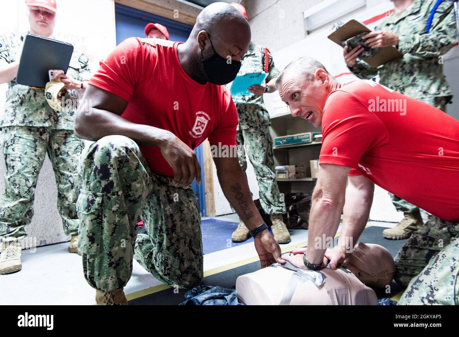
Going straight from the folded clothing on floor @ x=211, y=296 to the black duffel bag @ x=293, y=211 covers 1.43 m.
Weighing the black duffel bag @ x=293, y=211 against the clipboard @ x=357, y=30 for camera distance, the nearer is the clipboard.
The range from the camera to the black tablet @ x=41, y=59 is 1.71 m.
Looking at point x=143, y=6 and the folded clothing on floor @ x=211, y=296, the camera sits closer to the folded clothing on floor @ x=211, y=296.
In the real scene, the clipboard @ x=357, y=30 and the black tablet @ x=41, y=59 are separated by 1.65 m, point to point.
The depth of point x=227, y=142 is 1.39 m.
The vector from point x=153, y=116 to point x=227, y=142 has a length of 0.34 m.
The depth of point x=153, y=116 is 1.21 m.
